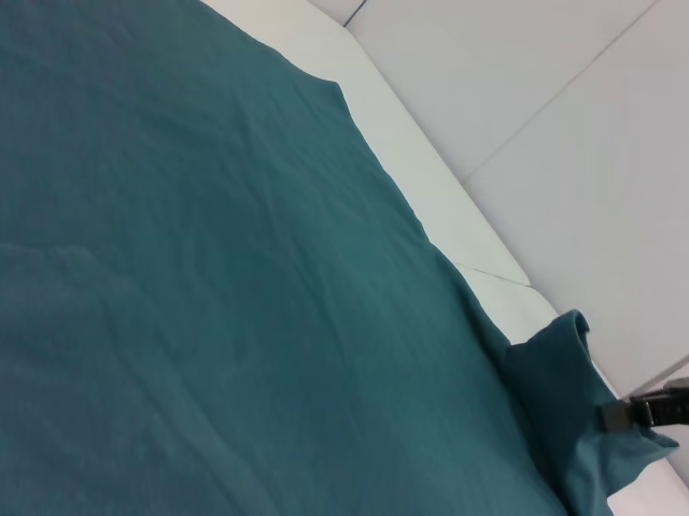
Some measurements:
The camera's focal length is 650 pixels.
**Depth reading at point 86,315? Tell me briefly.**
The scene depth at point 86,315 is 0.275 metres.

**Please compute the straight-line distance between point 564,364 and point 364,76. Use a full sentence.**
The direct distance between point 564,364 and point 364,76 works out to 0.602 metres.

**In three-dimensional space, how far apart are point 86,315 and point 559,354? Use a full sentence.**
The direct distance between point 86,315 and point 559,354 works out to 0.367 metres.

**Point 228,288 from point 239,238, distance? Tell me briefly.**
distance from point 228,288 to point 239,238 is roughly 0.055 metres

**Let me know whether point 564,364 is farther from the camera than 0.26 metres.**
yes

**Is point 239,238 nearer to the camera than point 684,447, or the other way round? Use a full sentence.**
For point 684,447 versus point 239,238, closer to the camera is point 239,238.

**does point 228,288 exceed 0.2 metres in distance from the camera**
yes

